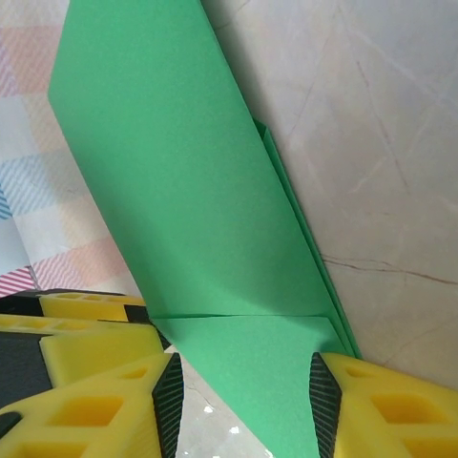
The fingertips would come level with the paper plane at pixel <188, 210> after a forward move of 37mm.
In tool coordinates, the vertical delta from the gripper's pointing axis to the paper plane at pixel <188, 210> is 28mm up.
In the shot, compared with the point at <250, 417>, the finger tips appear higher.
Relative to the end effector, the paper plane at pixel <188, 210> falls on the left.
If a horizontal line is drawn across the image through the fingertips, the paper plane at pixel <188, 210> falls above it.
